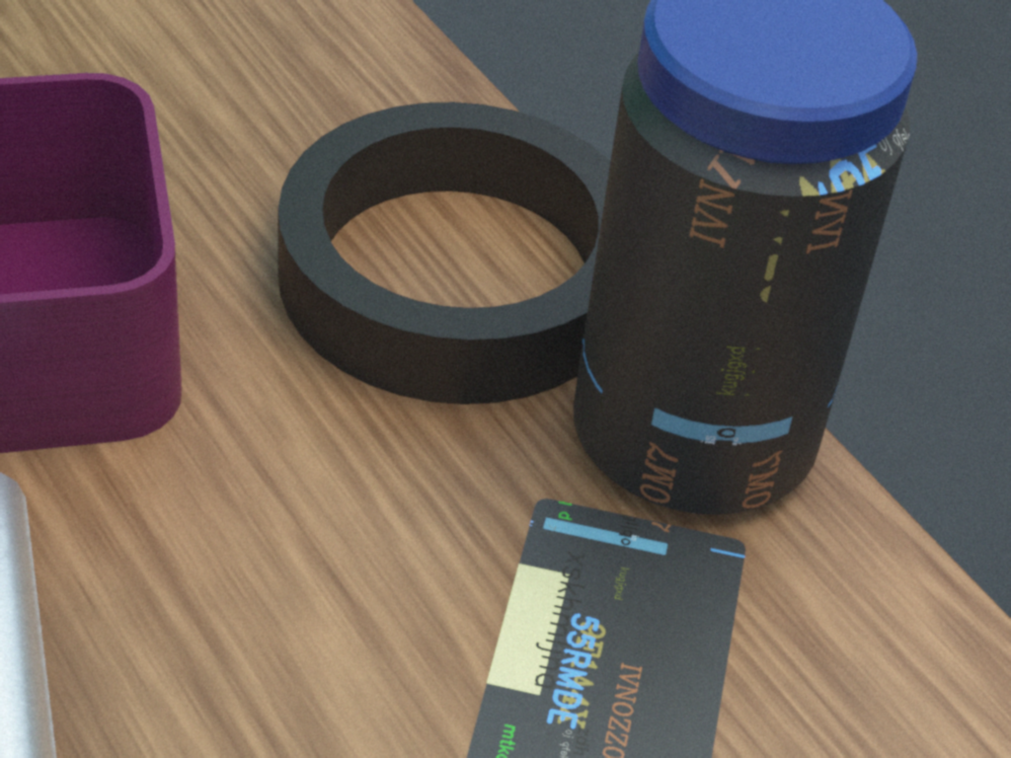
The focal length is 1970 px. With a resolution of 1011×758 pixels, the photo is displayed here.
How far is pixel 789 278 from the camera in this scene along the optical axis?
1.435 feet

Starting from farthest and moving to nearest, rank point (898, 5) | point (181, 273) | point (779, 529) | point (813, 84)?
point (898, 5) > point (181, 273) > point (779, 529) > point (813, 84)

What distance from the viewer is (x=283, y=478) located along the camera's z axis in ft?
1.632

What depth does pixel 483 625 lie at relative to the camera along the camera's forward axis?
1.540 feet

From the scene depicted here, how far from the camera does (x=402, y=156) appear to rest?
56.8 centimetres

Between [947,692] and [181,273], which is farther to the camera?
[181,273]

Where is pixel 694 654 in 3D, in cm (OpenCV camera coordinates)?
(4.5, 6.6, 46.7)

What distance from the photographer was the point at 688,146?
42.4 centimetres

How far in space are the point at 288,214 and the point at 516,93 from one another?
3.862ft

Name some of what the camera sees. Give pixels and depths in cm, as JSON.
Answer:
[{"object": "jar", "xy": [738, 242], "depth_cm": 43.0}]

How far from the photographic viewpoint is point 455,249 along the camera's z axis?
56.5cm

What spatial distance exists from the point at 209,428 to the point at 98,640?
7.2 cm

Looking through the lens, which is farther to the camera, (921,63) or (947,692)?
(921,63)

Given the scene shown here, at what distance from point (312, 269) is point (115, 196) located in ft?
0.234

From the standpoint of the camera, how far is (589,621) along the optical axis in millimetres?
472

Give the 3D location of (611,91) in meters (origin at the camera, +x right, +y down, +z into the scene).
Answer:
(0.092, -0.249, 1.704)

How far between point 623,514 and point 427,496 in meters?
0.050

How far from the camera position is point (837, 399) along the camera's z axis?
1457mm
